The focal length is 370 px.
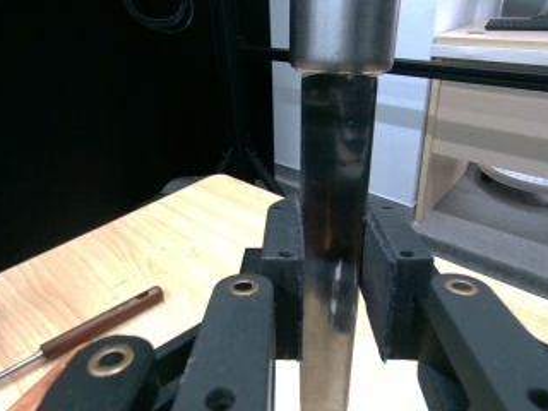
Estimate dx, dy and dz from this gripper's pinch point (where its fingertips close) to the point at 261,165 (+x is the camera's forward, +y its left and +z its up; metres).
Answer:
(1.545, 0.069, 0.185)

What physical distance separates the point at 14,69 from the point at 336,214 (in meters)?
1.389

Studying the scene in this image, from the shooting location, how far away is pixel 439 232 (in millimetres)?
1488

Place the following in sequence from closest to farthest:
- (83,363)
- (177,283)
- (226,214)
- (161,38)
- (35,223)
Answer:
1. (83,363)
2. (177,283)
3. (226,214)
4. (35,223)
5. (161,38)

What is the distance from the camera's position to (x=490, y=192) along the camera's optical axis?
169.6 centimetres

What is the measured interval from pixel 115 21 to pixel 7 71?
37.5 cm

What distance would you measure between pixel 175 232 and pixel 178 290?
13.2 cm

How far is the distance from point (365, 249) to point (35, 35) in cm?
140.5

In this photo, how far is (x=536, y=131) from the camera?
3.671 ft

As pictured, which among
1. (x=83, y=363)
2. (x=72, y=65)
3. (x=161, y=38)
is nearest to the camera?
(x=83, y=363)

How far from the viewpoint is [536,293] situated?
1.154m

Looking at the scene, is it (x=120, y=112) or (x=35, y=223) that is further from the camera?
(x=120, y=112)

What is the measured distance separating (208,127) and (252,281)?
1.735m

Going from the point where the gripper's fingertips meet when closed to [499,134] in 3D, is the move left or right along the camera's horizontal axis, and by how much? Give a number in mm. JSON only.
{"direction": "right", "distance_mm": 745}

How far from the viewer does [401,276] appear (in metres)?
0.073

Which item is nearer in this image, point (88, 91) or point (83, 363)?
point (83, 363)

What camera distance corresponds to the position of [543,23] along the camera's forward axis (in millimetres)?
1187

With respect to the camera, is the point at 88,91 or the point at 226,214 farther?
the point at 88,91

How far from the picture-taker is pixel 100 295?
45.9 centimetres

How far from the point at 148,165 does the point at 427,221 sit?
1.214 metres

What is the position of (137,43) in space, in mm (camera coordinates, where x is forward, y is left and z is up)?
(1387, 494, 592)

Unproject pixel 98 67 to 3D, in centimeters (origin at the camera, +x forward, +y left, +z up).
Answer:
(132.4, 60.5, 47.9)

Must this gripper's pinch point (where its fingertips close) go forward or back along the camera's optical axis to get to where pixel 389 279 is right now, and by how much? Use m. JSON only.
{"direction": "back", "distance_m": 0.037}

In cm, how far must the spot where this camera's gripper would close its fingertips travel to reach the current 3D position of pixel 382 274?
3.5

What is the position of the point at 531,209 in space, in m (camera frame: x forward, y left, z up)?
(1.547, -1.126, -0.019)

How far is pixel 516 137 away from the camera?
1.170 meters

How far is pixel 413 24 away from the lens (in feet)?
3.997
